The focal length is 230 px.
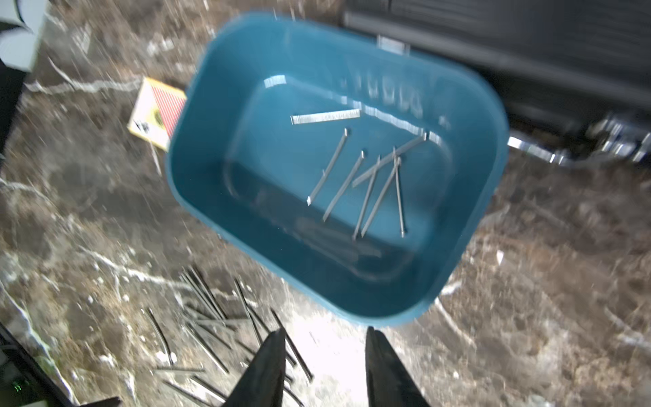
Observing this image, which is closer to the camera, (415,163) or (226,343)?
(415,163)

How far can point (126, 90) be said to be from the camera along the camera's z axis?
0.322 m

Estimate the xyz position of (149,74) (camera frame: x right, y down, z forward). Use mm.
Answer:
(-236, -171, 311)

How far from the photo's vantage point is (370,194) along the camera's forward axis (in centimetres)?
21.1

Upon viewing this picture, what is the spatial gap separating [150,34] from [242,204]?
277 millimetres

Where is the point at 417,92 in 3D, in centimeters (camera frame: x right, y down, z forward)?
(6.9, -7.8, 16.5)

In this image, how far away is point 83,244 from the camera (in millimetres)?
328

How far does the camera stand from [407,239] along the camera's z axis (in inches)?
7.81

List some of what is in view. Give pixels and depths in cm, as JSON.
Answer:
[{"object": "black ribbed case", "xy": [528, 43], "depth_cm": 13.4}, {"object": "teal storage box", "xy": [211, 105], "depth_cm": 22.5}, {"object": "orange-white card box", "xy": [158, 112], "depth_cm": 27.6}]

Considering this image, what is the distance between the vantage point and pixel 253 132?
0.828 feet

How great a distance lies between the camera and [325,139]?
22.8cm

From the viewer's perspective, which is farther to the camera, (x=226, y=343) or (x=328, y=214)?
(x=226, y=343)

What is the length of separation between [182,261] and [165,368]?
11.9cm

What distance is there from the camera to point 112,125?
0.326 m

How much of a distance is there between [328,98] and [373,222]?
0.124m

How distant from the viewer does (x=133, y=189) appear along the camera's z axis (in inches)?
12.03

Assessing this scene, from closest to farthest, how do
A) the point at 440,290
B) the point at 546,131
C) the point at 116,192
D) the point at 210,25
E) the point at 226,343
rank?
1. the point at 440,290
2. the point at 546,131
3. the point at 226,343
4. the point at 210,25
5. the point at 116,192

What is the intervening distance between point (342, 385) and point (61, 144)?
51.6cm
